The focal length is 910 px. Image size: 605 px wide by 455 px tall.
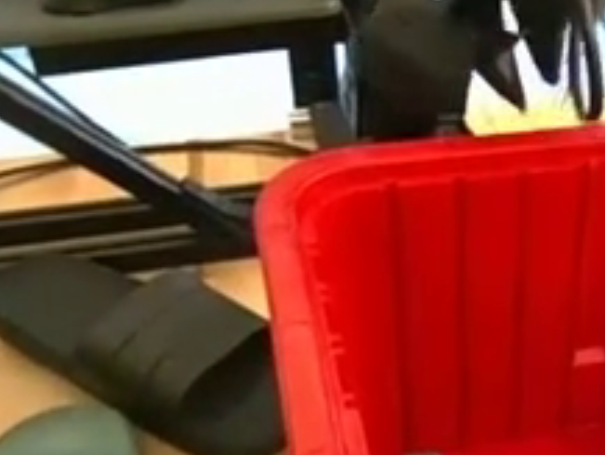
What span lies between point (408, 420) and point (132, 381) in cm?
16.7

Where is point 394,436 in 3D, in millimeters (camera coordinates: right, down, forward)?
(51, 118, 515)

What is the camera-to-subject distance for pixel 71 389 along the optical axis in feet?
2.039

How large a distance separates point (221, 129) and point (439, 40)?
421 mm

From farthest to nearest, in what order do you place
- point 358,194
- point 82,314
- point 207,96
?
1. point 207,96
2. point 82,314
3. point 358,194

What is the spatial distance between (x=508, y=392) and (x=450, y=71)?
0.592 feet

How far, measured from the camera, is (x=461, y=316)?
477 millimetres

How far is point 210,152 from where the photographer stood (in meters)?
0.849

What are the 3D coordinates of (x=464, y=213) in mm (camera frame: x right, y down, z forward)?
(78, -7, 444)

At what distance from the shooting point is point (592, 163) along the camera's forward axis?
0.436 meters

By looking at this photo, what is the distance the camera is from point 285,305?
1.159ft

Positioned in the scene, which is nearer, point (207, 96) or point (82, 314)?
point (82, 314)

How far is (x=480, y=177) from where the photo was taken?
436 mm

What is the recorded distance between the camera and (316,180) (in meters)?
0.427

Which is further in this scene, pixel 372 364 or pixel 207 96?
pixel 207 96

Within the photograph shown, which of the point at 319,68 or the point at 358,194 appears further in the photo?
the point at 319,68

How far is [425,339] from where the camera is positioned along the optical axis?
1.583ft

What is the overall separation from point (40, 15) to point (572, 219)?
64.0 centimetres

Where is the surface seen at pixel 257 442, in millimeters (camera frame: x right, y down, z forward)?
(-25, 123, 537)

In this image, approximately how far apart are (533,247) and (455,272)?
0.138 feet

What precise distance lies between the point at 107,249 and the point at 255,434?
23.0 centimetres

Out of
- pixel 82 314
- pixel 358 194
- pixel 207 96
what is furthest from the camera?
pixel 207 96

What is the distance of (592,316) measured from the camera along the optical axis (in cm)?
48.8
